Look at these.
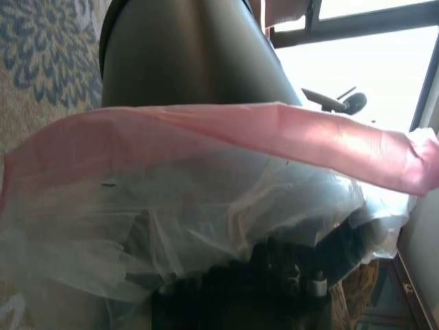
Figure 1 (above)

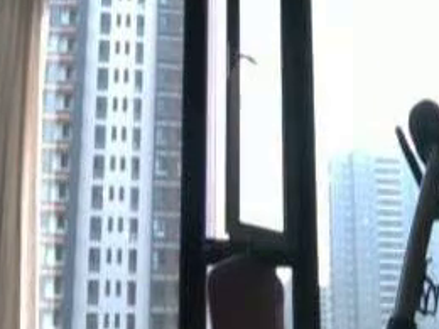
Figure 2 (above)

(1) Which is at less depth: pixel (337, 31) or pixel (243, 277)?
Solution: Pixel (243, 277)
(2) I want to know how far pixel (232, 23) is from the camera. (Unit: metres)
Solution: 2.82 m
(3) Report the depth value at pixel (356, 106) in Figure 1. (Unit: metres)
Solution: 1.81 m
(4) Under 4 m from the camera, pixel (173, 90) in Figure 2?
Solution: Yes
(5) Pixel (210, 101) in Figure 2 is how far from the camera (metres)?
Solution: 3.03 m
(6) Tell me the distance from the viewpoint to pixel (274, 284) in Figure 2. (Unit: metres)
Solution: 2.68 m
